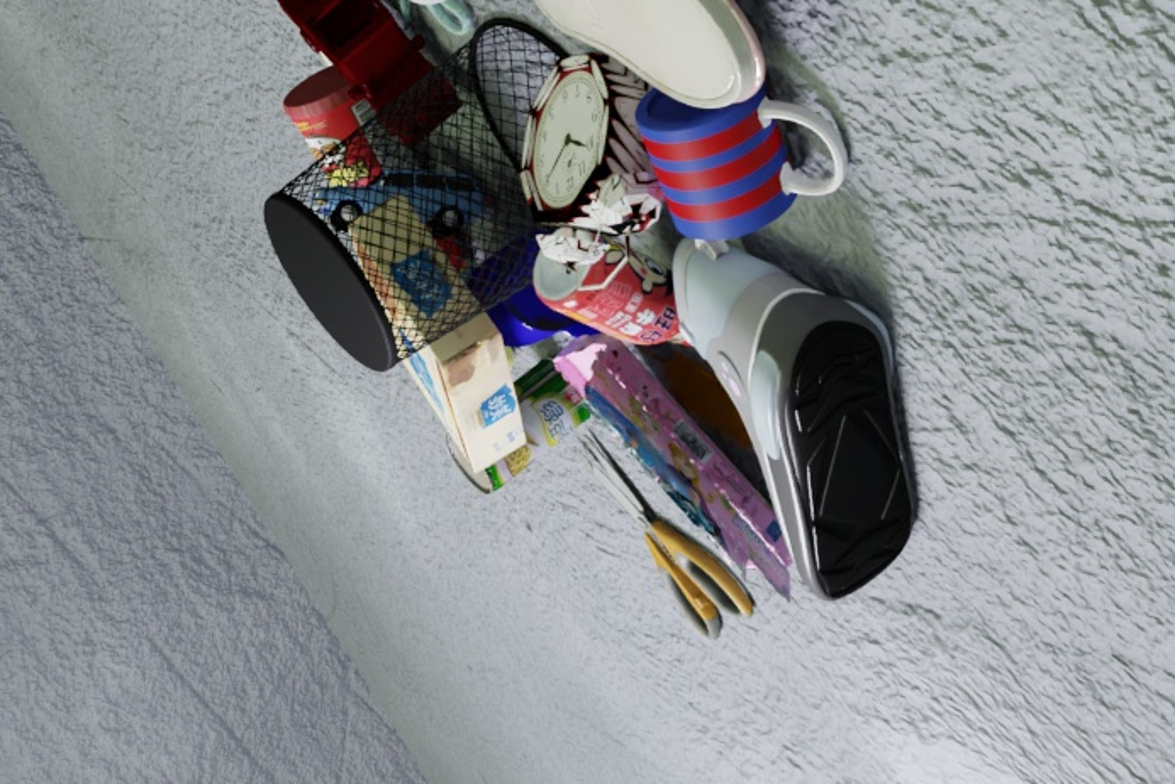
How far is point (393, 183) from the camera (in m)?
1.270
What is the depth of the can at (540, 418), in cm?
136.8
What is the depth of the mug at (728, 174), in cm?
88.6
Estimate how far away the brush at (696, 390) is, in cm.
117.0
